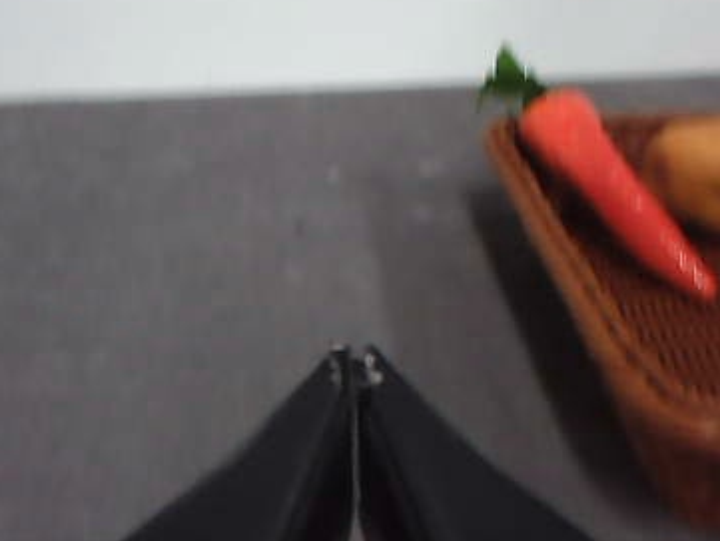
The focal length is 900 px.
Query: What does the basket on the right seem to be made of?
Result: Woven wicker or a wicker-like material
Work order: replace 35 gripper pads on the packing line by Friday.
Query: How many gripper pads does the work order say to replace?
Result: 35 gripper pads
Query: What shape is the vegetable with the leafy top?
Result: It is long and tapers towards one end.
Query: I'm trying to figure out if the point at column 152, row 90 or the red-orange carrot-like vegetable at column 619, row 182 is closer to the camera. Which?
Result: the red-orange carrot-like vegetable at column 619, row 182
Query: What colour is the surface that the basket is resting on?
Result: The surface is dark grey.
